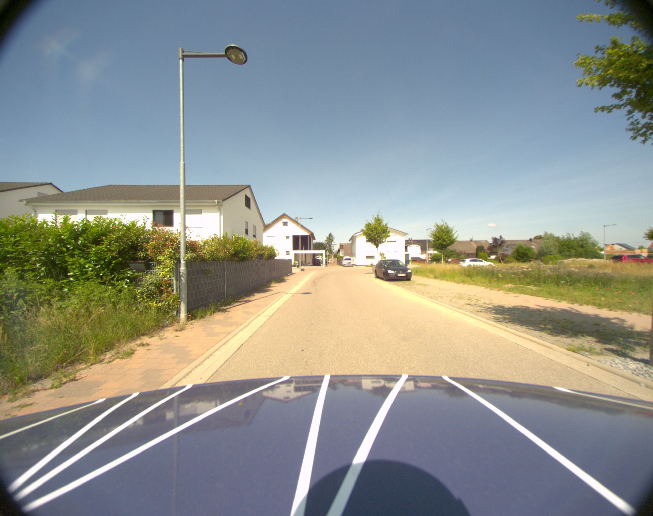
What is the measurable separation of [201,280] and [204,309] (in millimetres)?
877

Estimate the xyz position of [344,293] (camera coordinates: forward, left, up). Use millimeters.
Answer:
(10949, -810, -1575)

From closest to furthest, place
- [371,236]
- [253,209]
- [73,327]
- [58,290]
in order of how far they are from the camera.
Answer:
1. [73,327]
2. [58,290]
3. [371,236]
4. [253,209]

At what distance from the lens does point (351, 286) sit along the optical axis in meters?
13.8

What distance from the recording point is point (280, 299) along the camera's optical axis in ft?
30.7

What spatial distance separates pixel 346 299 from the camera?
9305 millimetres

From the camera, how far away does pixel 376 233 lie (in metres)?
20.7

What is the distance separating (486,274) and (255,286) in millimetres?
14660

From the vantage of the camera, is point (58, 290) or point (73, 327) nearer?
point (73, 327)

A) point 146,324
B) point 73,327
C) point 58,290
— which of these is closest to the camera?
point 73,327

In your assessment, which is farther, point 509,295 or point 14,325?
point 509,295

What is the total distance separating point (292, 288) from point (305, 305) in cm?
461

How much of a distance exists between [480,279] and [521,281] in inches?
95.4

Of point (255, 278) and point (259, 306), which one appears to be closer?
point (259, 306)

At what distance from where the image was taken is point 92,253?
17.1 ft

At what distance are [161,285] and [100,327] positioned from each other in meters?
1.42

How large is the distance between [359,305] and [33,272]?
8.47 meters

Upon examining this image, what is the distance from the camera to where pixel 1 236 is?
5.07 meters

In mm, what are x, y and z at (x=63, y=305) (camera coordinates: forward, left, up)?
(4464, 5148, -875)

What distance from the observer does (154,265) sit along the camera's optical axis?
511 cm

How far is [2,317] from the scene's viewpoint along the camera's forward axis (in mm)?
4145

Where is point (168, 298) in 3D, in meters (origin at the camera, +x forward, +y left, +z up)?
(5.46, 3.79, -0.91)

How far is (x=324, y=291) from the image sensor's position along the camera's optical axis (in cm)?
1161
